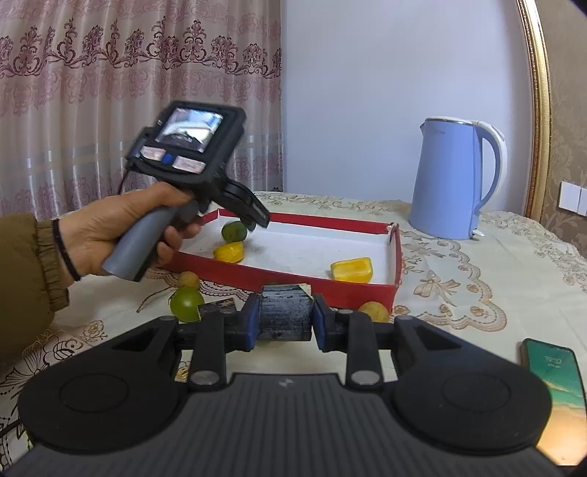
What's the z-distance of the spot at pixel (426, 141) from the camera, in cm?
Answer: 46.8 cm
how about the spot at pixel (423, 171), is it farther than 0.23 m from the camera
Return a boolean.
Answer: true
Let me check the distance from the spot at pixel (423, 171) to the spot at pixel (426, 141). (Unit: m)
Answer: 0.063 m
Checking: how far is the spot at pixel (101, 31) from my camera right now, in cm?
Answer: 63.3 cm
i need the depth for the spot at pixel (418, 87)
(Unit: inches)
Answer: 36.2 in
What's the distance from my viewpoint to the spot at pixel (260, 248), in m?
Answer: 0.410 m
